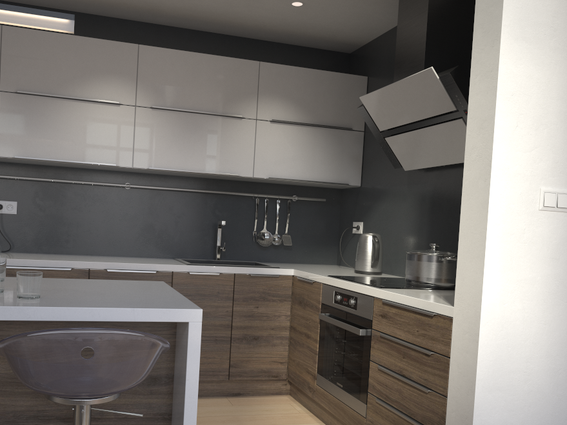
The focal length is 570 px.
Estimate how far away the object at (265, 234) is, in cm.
429.6
